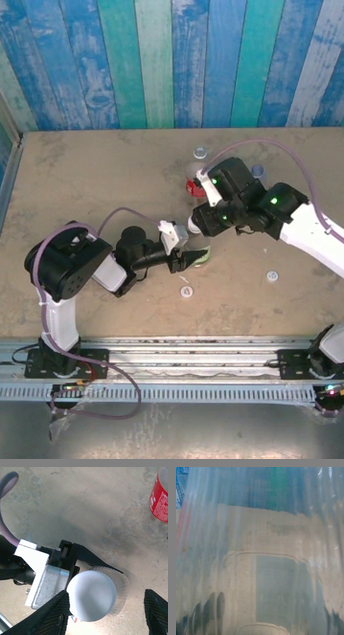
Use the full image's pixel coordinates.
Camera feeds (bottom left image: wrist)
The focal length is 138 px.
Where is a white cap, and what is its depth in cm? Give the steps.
Pixel: (92, 595)
Endpoints: (88, 570), (96, 620)
Size in pixels = sqrt((96 - 88)^2 + (620 - 570)^2) = 51 px
True size: about 3.9 cm
Distance from the camera = focal length * true size / size in pixels = 138 * 3.9 / 51 = 10.6 cm
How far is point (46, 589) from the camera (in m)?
0.127
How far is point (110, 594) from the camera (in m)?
0.110
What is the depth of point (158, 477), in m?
0.163
